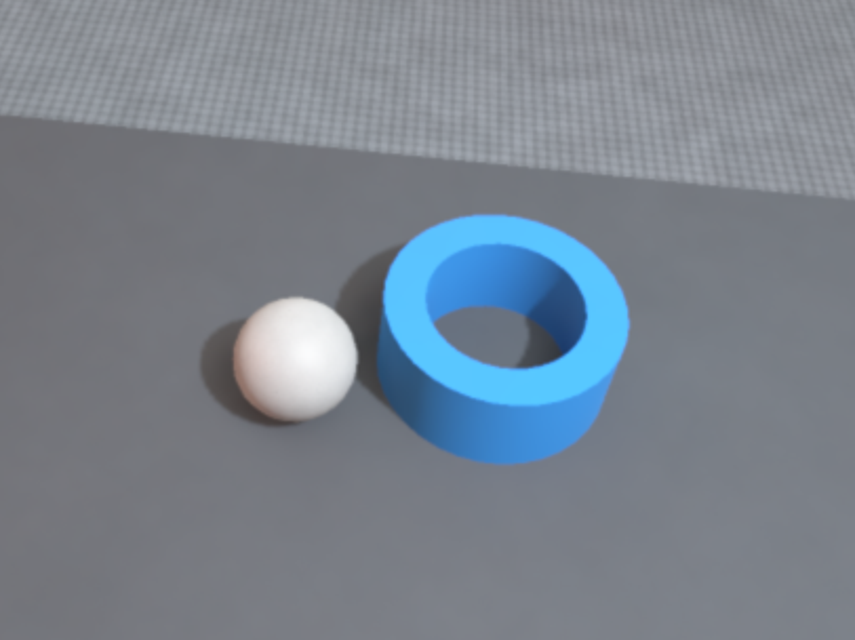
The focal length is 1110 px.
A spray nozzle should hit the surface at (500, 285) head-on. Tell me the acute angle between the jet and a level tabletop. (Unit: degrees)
0
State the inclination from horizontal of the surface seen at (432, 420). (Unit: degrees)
90
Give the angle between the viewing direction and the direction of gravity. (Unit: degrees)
39
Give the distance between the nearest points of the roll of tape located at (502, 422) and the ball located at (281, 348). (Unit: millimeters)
14
